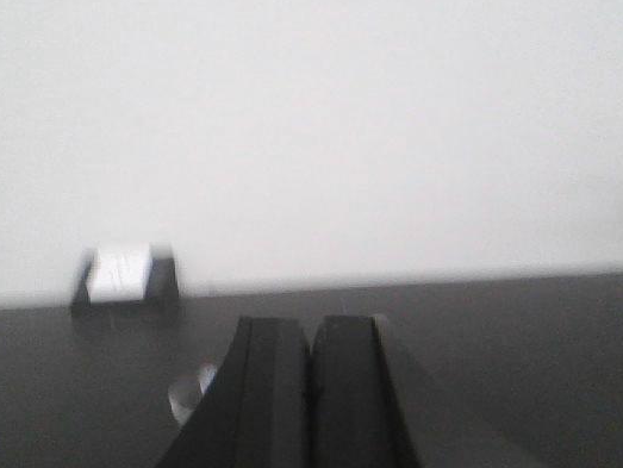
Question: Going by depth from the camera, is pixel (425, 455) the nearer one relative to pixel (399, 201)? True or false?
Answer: True

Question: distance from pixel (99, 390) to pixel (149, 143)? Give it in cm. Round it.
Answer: 44 centimetres

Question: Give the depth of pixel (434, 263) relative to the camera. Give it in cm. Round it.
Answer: 99 centimetres

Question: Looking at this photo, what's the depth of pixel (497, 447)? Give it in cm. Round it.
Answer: 8 centimetres

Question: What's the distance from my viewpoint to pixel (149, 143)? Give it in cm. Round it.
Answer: 95 centimetres

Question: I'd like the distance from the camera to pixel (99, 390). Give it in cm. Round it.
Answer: 65 centimetres

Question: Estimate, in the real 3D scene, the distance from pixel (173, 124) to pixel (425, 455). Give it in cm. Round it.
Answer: 92 centimetres

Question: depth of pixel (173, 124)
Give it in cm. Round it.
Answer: 94 centimetres

